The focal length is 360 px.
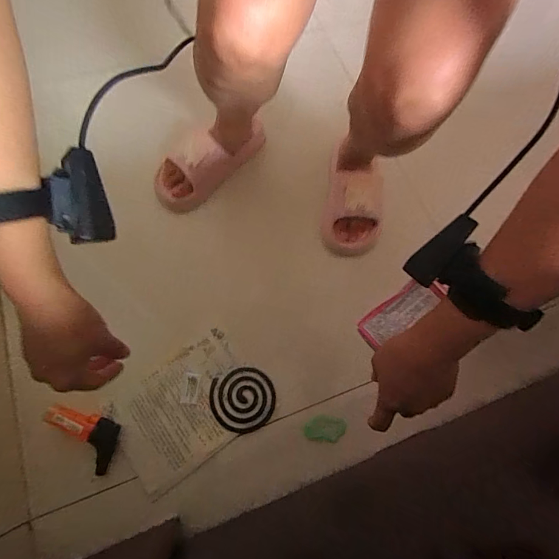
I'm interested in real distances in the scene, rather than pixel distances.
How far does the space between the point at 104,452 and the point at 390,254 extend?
0.624 metres

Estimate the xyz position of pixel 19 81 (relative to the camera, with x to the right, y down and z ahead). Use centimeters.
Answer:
(-16.6, -12.6, 22.4)

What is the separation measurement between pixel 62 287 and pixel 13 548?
41.2 cm

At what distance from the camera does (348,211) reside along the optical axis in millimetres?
646

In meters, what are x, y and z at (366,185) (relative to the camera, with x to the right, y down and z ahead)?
(0.157, -0.170, 0.643)

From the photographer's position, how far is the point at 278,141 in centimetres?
92.5

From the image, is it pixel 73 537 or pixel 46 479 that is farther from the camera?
pixel 46 479

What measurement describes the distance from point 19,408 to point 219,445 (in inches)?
11.83

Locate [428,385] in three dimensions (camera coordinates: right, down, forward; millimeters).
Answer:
(144, 102, 349)

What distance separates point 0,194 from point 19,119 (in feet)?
0.167

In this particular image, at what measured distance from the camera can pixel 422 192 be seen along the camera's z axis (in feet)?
2.447

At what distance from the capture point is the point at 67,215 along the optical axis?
251mm

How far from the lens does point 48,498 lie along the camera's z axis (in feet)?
1.715

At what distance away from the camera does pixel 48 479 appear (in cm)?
53.5

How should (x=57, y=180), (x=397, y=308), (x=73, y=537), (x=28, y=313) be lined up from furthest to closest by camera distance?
(x=73, y=537), (x=397, y=308), (x=28, y=313), (x=57, y=180)

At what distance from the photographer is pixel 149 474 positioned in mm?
518

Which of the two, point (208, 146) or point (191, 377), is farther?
point (208, 146)

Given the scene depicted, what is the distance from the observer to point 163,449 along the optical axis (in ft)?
1.736

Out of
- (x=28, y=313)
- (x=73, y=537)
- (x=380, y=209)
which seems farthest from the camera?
(x=380, y=209)

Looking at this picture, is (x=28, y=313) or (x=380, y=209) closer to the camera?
(x=28, y=313)

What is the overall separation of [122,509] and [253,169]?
0.754 m

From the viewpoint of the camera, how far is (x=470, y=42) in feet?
0.841

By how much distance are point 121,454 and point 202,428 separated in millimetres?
118
